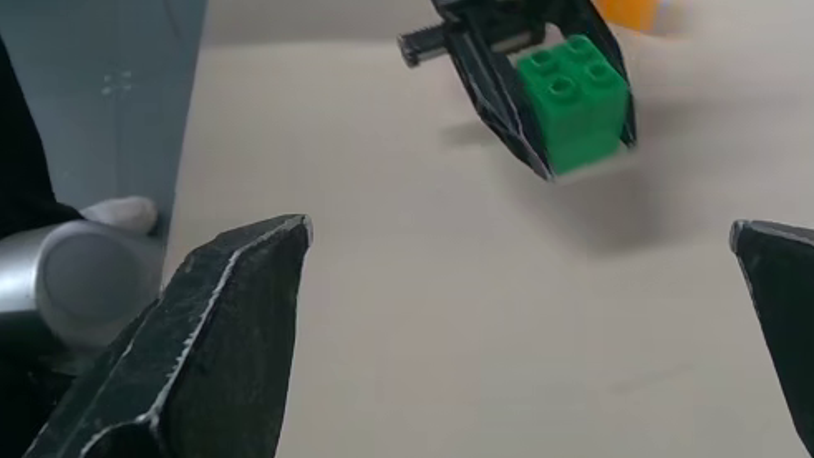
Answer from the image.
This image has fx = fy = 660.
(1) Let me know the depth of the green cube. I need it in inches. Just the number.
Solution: 9.7
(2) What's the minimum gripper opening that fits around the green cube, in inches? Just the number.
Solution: 1.4
